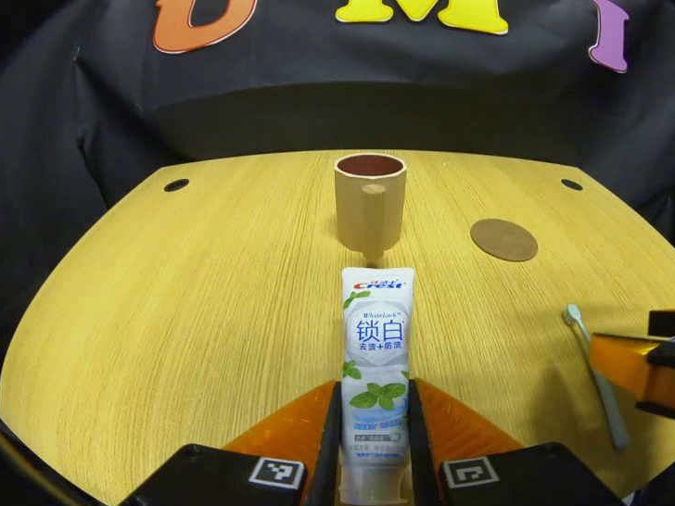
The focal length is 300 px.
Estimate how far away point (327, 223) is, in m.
0.365
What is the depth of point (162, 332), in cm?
22.0
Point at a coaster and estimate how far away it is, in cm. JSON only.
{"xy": [503, 239], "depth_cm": 34.8}
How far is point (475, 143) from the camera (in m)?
0.577
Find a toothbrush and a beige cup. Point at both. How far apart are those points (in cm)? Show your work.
Toothbrush: pixel (610, 411), depth ~ 16.6 cm
Beige cup: pixel (375, 165), depth ~ 31.2 cm
Offset in the image plane ~ 33.4 cm
Depth offset = 31.2 - 16.6 = 14.6 cm
Straight-line distance = sqrt(offset in the image plane**2 + depth offset**2) = sqrt(33.4**2 + 14.6**2) = 36.5 cm
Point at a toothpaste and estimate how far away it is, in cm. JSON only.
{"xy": [375, 288], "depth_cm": 14.2}
